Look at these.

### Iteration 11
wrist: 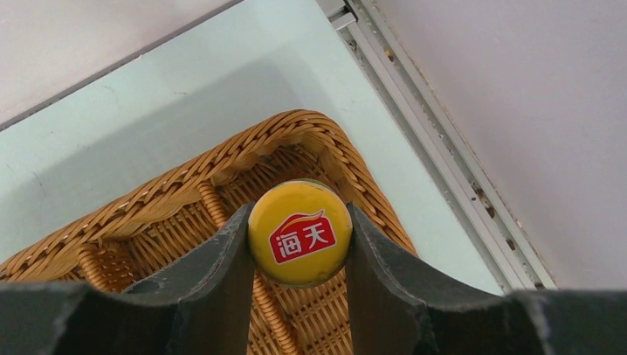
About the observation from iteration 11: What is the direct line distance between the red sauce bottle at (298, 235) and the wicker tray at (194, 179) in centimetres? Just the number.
15.9

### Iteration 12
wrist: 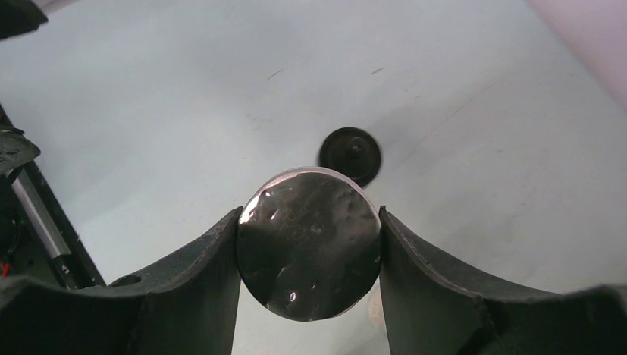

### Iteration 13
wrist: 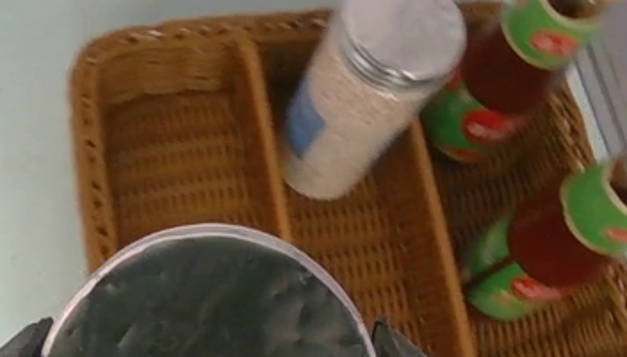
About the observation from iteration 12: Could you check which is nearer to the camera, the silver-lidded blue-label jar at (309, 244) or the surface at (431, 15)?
silver-lidded blue-label jar at (309, 244)
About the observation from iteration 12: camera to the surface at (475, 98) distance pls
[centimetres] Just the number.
45.3

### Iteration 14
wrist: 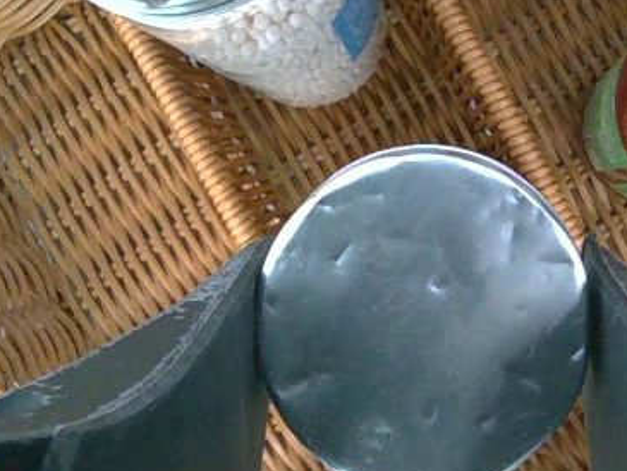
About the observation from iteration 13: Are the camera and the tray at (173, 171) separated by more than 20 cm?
yes
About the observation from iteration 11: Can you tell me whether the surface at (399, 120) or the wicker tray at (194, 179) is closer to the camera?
wicker tray at (194, 179)
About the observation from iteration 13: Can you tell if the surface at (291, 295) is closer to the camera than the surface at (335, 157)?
yes
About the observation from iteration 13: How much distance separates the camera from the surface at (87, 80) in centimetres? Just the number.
42.2
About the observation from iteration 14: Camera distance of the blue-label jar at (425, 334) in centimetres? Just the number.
12.2
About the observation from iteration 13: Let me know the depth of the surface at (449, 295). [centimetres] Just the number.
42.0
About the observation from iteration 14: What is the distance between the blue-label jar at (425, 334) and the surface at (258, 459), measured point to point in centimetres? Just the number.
3.6
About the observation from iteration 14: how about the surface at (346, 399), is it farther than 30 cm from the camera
no
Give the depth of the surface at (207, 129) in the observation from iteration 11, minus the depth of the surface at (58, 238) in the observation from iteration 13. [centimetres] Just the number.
-12.4
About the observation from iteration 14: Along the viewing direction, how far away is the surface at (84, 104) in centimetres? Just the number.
29.5
